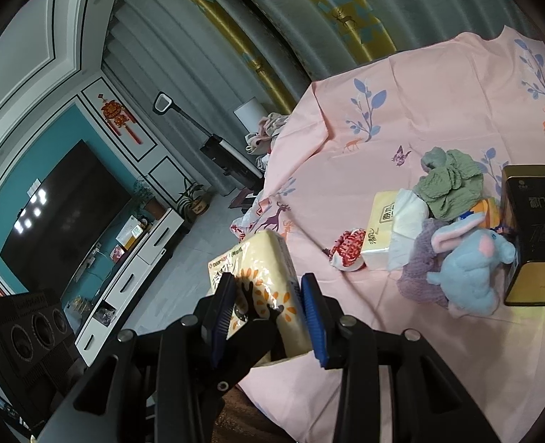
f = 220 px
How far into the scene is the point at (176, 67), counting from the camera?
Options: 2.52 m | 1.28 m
1.28 m
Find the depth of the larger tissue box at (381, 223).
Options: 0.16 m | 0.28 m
0.28 m
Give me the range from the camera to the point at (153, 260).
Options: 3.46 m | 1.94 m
1.94 m
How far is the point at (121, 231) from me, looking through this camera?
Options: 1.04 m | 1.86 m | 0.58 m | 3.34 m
1.86 m
